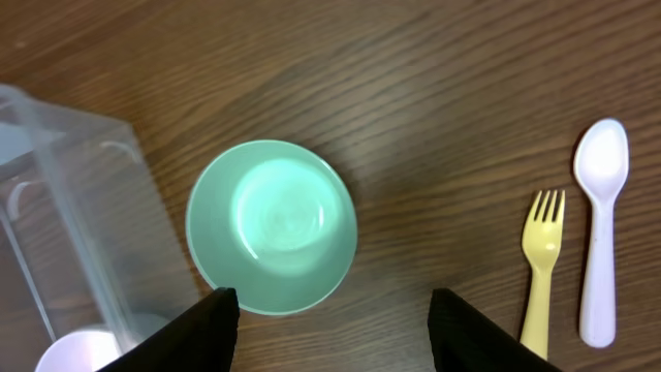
In this image, the yellow fork @ <542, 230> sits on the gripper's right.
In the left-right direction, the white handle @ <597, 303> is displaced from the claw by 189 millimeters to the right.
Distance from the fingertips to the teal bowl @ <272, 227>: 186 millimeters.
Only counting the approach direction, the yellow fork @ <542, 230> is forward of the fingertip plane by 132 millimeters.
